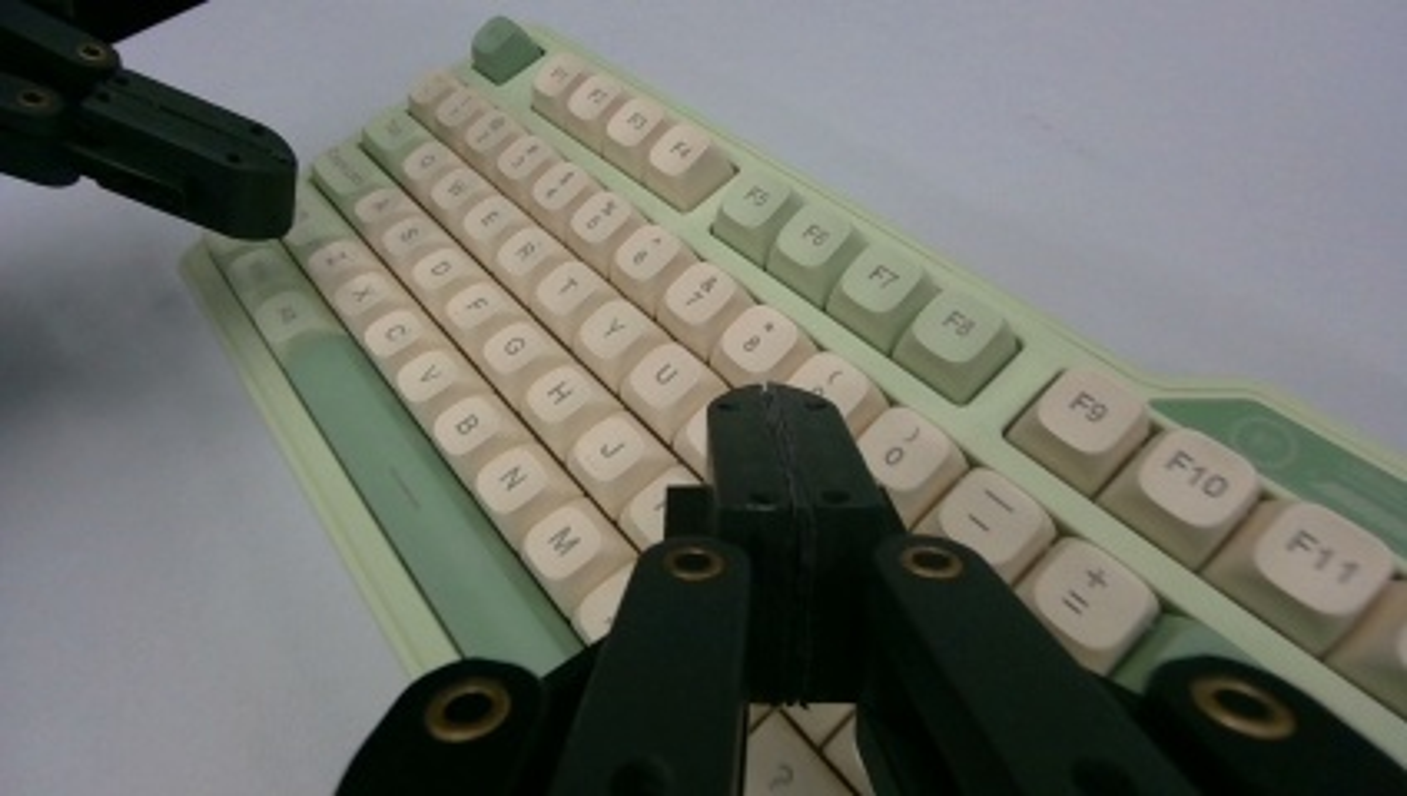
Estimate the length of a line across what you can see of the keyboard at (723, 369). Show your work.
Physical size ~ 25.9 cm
Endpoints: (215, 322), (1331, 426)
Size in the image = sqrt((1331 - 215)**2 + (426 - 322)**2) = 1121 px
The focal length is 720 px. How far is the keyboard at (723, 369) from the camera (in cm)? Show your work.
Distance from the camera = focal length * physical size / size in the image = 720 * 25.9 / 1121 = 16.6 cm
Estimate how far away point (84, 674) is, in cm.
17.1
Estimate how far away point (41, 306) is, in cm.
25.2
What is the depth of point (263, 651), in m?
0.167
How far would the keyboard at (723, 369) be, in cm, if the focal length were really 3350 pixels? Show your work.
Distance from the camera = focal length * physical size / size in the image = 3350 * 25.9 / 1121 = 77.4 cm
